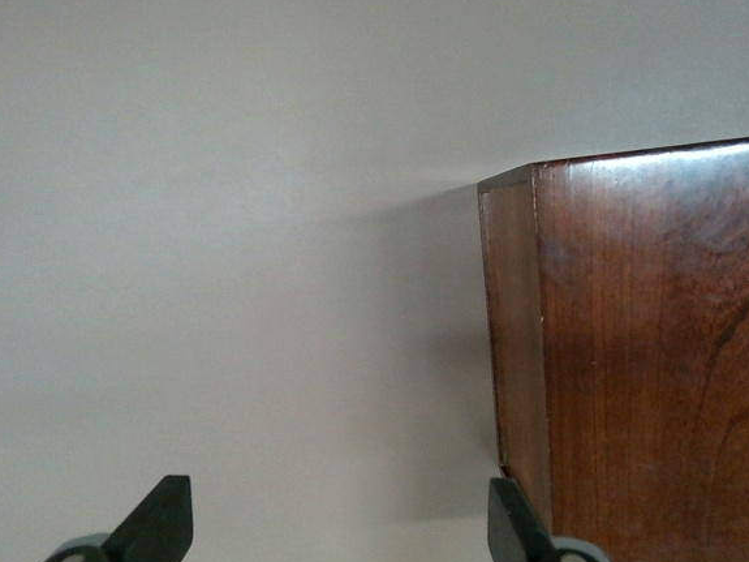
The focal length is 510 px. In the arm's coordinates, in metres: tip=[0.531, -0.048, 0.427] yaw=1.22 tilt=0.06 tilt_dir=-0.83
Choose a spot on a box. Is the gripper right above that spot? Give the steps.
Box: pixel (654, 360)
Spot straight below the gripper: (374, 312)
Gap right in the image ≈ 0.216 m
Gap up in the image ≈ -0.009 m
Image right, in the arm's axes = (cos(yaw), sin(yaw)) = (cos(1.22), sin(1.22)) = (0.344, 0.939)
Image up, in the arm's axes = (-sin(yaw), cos(yaw)) = (-0.939, 0.344)
Move = gap right · image right + gap up · image up = 0.216 · (0.344, 0.939) + (-0.009) · (-0.939, 0.344) = (0.083, 0.200) m
New position = tip + move = (0.531, -0.048) + (0.083, 0.200) = (0.614, 0.152) m
Distance to move = √(0.083² + 0.200²) = 0.217 m
Lined up (within 0.02 m)? 0.217 ≥ 0.02, so no
